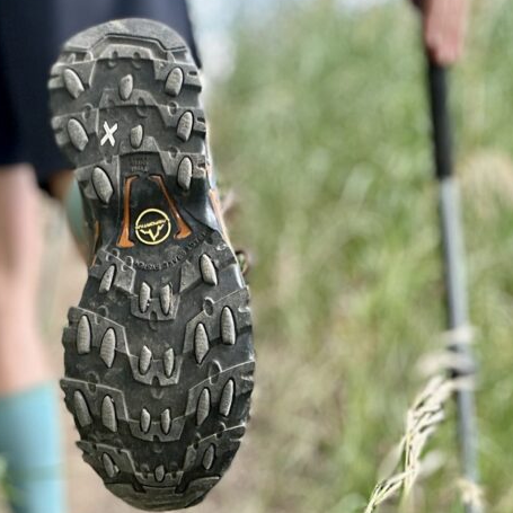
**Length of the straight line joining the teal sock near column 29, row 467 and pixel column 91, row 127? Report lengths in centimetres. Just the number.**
60.2

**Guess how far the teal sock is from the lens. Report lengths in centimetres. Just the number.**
147.6

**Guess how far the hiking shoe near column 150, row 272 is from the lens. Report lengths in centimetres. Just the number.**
93.1

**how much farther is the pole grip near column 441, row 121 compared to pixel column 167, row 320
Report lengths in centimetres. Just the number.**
52.8

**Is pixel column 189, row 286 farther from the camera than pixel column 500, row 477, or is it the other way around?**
pixel column 500, row 477

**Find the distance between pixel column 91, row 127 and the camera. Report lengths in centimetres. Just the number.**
95.3

